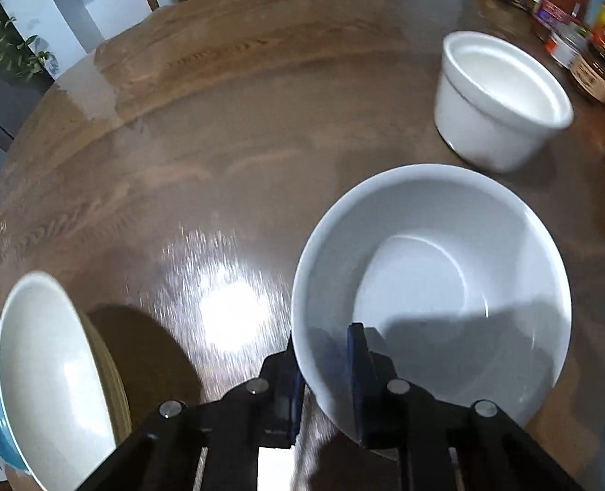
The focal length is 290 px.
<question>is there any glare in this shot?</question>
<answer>yes, a bright reflection on the tabletop</answer>
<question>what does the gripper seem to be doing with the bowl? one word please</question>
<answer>grasping</answer>
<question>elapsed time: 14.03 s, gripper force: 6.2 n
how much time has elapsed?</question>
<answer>14.03 s</answer>
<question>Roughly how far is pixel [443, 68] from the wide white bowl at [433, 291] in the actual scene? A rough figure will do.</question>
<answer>12 centimetres.</answer>
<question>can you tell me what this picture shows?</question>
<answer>a black gripper has its fingers at the rim of a white bowl on a shiny brown wooden table, with a smaller white cup-like dish and another pale bowl-like dish nearby.</answer>
